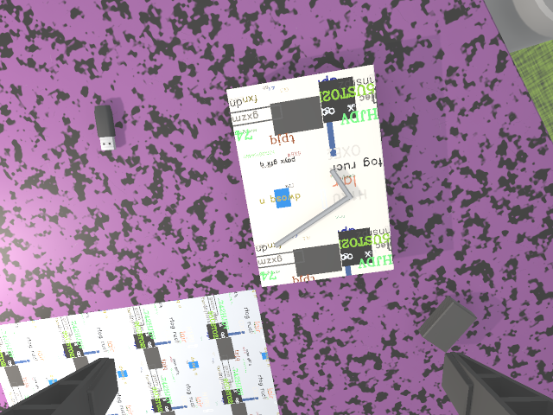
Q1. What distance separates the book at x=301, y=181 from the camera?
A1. 334 mm

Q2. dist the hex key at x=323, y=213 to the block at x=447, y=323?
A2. 166 mm

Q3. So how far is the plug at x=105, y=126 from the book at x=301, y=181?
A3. 183 mm

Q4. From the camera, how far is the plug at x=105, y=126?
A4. 348 mm

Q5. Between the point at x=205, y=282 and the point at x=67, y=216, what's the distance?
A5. 149 mm

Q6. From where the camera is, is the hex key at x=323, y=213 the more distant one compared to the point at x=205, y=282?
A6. No

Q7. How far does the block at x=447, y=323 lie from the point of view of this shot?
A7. 369 mm

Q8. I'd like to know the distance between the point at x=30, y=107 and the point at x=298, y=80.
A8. 249 mm

